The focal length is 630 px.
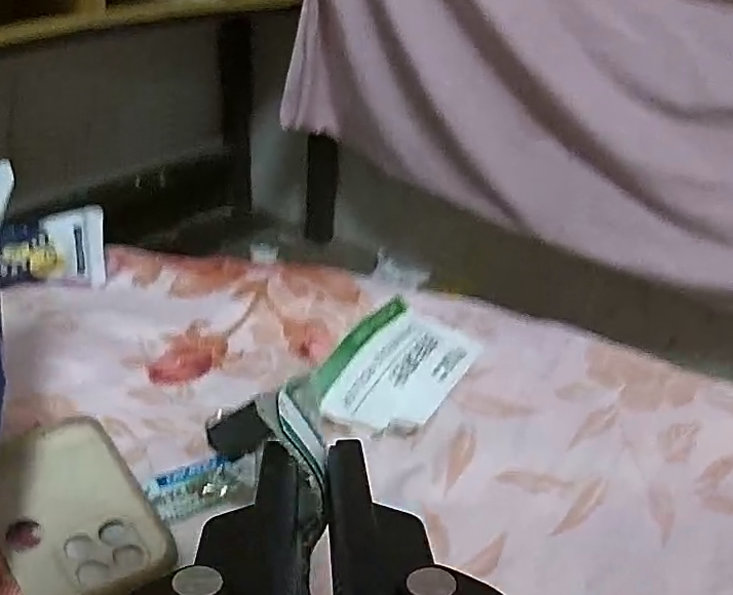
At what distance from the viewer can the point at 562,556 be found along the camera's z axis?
20.2 centimetres

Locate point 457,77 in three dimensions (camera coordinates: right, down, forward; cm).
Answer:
(15.9, -37.0, 101.8)

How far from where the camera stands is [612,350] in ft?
0.953

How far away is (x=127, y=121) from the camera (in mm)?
1320

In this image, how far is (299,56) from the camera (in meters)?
1.163

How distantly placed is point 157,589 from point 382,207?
1.332m

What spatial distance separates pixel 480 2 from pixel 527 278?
0.541 metres

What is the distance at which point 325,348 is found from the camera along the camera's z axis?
0.296 metres

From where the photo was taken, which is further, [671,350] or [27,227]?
[671,350]

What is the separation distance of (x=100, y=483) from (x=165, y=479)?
2.4 centimetres

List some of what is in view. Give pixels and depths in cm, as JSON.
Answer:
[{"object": "phone case", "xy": [83, 521], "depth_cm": 17.7}]

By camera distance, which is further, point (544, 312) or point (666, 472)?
point (544, 312)

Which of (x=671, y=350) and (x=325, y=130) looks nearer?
(x=671, y=350)

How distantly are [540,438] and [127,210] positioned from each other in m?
1.286

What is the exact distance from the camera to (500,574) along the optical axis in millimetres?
196

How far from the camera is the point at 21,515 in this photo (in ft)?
0.570

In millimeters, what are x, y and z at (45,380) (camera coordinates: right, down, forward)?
(-134, 35, 239)

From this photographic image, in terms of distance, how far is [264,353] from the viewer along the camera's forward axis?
11.43 inches
